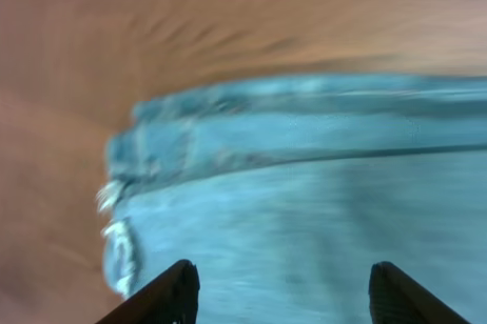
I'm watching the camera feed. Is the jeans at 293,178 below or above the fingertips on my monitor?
above
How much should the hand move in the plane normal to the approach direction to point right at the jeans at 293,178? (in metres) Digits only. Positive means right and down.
[0.007, 0.047]
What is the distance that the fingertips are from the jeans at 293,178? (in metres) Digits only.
0.152
